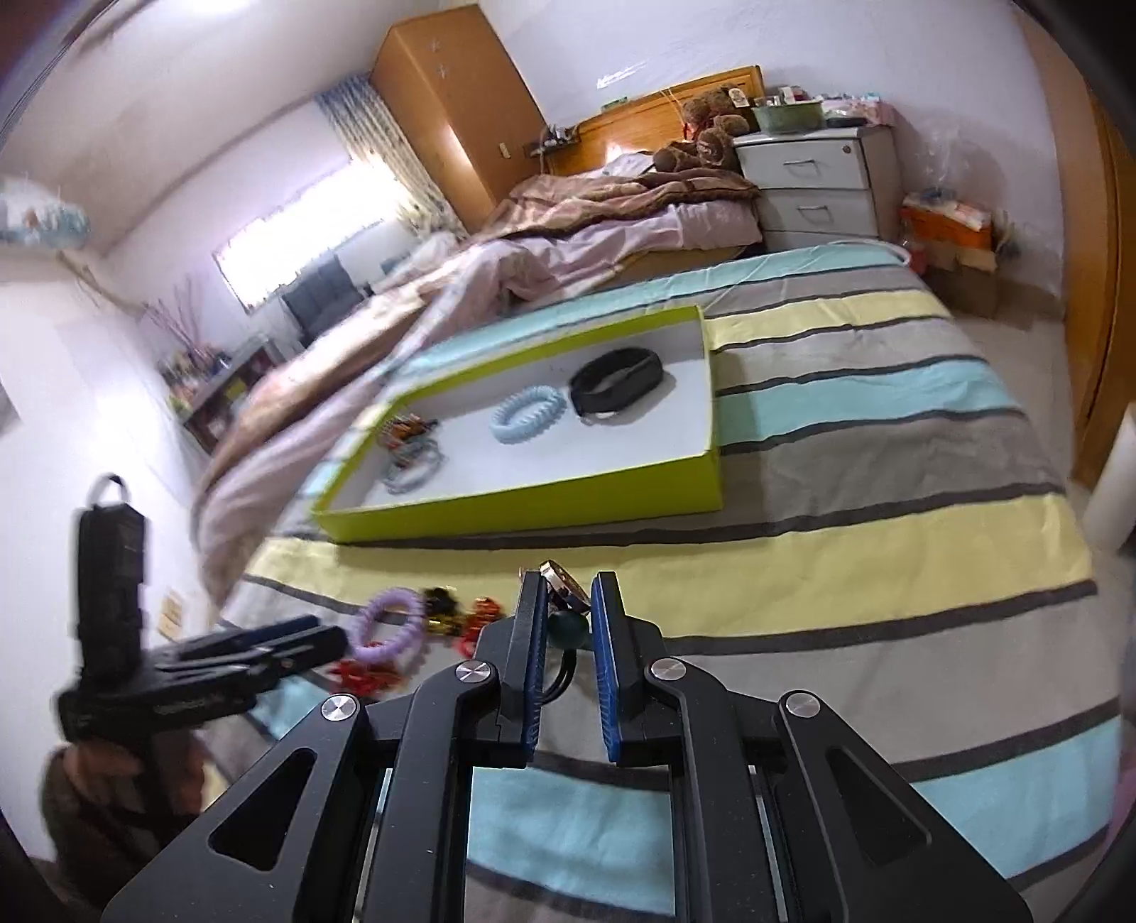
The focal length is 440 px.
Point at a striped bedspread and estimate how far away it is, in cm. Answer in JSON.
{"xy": [893, 559], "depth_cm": 13.0}
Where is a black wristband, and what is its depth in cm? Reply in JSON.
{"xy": [629, 373], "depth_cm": 25.8}
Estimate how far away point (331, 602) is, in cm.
25.4
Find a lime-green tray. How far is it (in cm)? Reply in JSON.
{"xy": [574, 485], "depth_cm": 19.0}
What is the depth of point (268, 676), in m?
0.15
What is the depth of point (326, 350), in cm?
147.4
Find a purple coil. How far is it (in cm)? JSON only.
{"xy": [388, 652], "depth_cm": 18.9}
